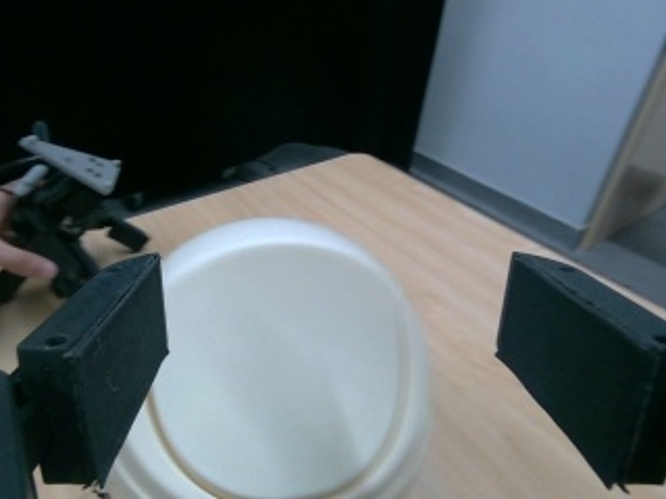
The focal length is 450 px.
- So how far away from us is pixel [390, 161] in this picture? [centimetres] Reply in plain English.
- I'd estimate 178.7cm.
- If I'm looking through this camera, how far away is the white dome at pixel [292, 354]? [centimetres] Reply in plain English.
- Roughly 15.6cm from the viewpoint.
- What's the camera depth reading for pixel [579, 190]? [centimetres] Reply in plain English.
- I'd say 151.4cm.
